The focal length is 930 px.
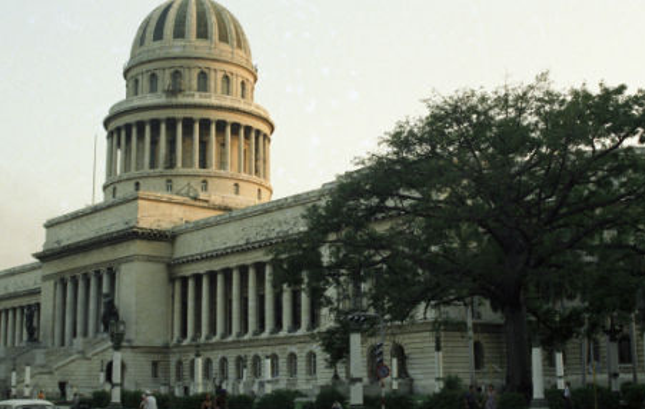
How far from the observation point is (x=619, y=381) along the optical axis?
6988 centimetres

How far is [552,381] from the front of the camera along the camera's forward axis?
2659 inches

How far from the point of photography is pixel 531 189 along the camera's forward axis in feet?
138

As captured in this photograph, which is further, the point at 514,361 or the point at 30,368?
the point at 30,368

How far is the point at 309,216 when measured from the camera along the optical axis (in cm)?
4797

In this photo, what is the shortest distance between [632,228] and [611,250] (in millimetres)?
1472

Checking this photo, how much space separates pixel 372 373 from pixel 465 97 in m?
31.6

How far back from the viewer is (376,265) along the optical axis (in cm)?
4627

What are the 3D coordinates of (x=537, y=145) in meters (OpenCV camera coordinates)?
(9.47, -2.62, 40.54)

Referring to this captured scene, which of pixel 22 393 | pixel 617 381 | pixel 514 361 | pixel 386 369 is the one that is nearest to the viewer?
pixel 386 369

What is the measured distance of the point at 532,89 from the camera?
4287 centimetres

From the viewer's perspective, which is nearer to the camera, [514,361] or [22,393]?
[514,361]

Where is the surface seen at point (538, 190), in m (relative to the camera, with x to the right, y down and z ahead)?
(10.16, -0.64, 43.16)

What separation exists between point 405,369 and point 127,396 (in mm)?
20285

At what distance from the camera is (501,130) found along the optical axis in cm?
4088

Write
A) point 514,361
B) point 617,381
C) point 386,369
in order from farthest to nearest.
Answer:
point 617,381 > point 514,361 > point 386,369

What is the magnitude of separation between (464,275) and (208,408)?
54.6 feet

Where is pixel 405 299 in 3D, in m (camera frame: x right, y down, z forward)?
(3.93, 4.50, 43.68)

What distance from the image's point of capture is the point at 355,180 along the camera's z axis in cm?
4575

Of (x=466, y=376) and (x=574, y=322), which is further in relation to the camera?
(x=466, y=376)

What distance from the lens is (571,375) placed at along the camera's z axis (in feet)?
228

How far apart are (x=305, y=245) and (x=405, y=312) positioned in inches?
248

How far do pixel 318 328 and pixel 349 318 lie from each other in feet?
112
